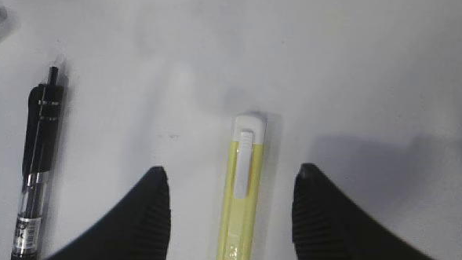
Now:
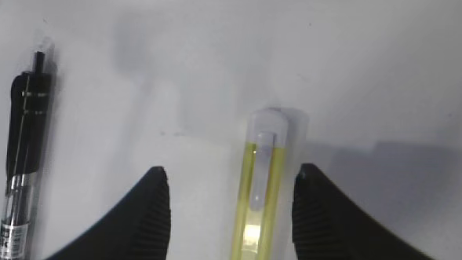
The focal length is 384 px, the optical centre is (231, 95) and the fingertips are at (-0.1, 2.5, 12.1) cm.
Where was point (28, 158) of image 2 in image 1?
[42, 159]
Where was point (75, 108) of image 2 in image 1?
[84, 114]
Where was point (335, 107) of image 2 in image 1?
[305, 109]
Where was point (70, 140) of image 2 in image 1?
[79, 143]
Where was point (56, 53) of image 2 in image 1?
[67, 68]
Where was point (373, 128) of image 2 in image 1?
[338, 126]
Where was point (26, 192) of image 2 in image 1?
[40, 189]
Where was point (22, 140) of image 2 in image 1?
[37, 143]
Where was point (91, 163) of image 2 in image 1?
[98, 162]
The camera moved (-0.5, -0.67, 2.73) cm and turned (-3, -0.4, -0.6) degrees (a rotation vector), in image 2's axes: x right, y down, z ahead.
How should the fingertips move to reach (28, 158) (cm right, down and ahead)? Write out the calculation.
Match in image 1: (42, 159)
Lens distortion: small
Without the rotation = (42, 159) rotated by (3, 0.4, 0.6) degrees = (46, 136)
Disparity in y = 136 - 158 = -22 px
Pixels from centre = 136 - 95 = 41 px
Depth = (focal length × move down - pixels from centre × move ahead) / disparity = (384 × (-0.67) - 41 × 2.73) / (-22) = (-257.28 - 111.93) / (-22) = -369.21 / (-22) = 16.8 cm
Right of the camera = (x - centre x) × depth / focal length = (28 - 231) × 16.8 / 384 = -8.9 cm
Down from the camera = (y - centre y) × depth / focal length = (158 - 95) × 16.8 / 384 = 2.8 cm
From the fingertips = (right, down, depth) - fingertips = (-8.9, 2.8, 16.8) - (-0.1, 2.5, 12.1) = (-8.8, 0.3, 4.7) cm
Between the fingers? no
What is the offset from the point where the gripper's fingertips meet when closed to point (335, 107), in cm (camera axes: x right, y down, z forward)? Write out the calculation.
Match in image 1: (305, 109)
Lens distortion: small
Without the rotation = (305, 109) rotated by (3, 0.4, 0.6) degrees = (308, 90)
Disparity in x = 308 - 335 = -27 px
Pixels from centre = 308 - 231 = 77 px
Depth = (focal length × move right - pixels from centre × move ahead) / disparity = (384 × (-0.5) - 77 × 2.73) / (-27) = (-192 - 210.21) / (-27) = -402.21 / (-27) = 14.9 cm
Right of the camera = (x - centre x) × depth / focal length = (335 - 231) × 14.9 / 384 = 4.0 cm
Down from the camera = (y - centre y) × depth / focal length = (107 - 95) × 14.9 / 384 = 0.5 cm
From the fingertips = (right, down, depth) - fingertips = (4.0, 0.5, 14.9) - (-0.1, 2.5, 12.1) = (4.1, -2.0, 2.8) cm
Between the fingers? no
